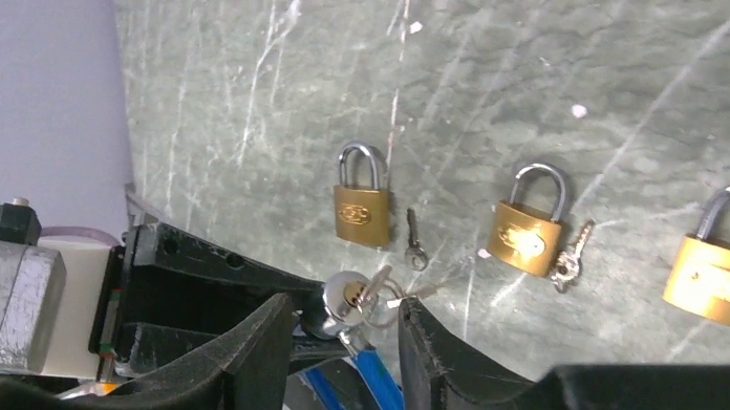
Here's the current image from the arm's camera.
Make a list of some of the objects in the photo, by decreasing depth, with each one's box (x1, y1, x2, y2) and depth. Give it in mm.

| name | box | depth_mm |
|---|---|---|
| brass padlock | [334, 142, 390, 246] | 322 |
| brass padlock | [487, 163, 568, 276] | 240 |

